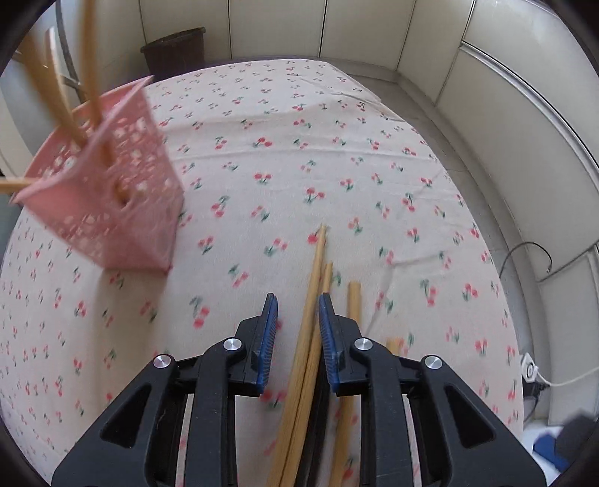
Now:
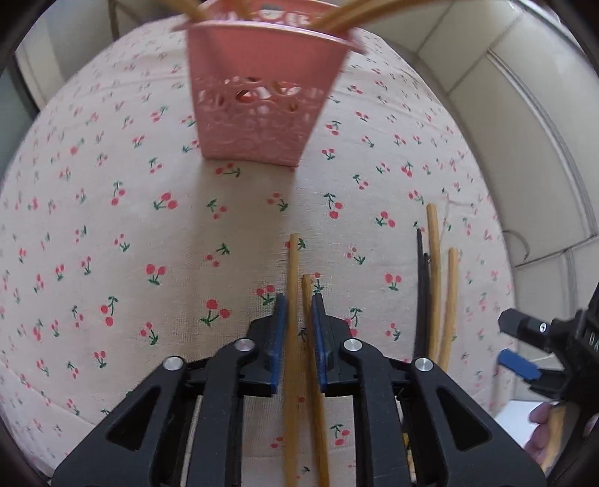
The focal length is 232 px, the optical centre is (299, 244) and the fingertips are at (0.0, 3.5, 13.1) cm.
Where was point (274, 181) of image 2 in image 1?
[147, 289]
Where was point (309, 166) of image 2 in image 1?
[181, 265]
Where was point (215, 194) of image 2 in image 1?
[107, 304]
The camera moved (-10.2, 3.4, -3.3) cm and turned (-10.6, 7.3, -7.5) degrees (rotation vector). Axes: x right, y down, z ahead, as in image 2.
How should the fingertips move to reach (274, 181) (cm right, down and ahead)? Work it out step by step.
In image 1: (147, 289)
Lens distortion: too large to triangulate
Depth by eye ≈ 14.9 cm
Right of the camera ≈ -1.6 cm
Down from the camera ≈ -4.2 cm
Offset = (right, down, depth) - fingertips = (-1.6, -4.2, 14.9) - (0.0, 3.5, 13.1) = (-1.6, -7.7, 1.8) cm
If I closed now, would that point be between the fingertips? no
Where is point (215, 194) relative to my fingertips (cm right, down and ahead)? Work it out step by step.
In image 1: (107, 304)
Lens distortion: too large to triangulate
Depth by eye ≈ 13.6 cm
Right of the camera ≈ -5.3 cm
Down from the camera ≈ -3.1 cm
Offset = (right, down, depth) - fingertips = (-5.3, -3.1, 13.6) - (0.0, 3.5, 13.1) = (-5.3, -6.6, 0.5) cm
If I closed now, would that point be between the fingertips? no
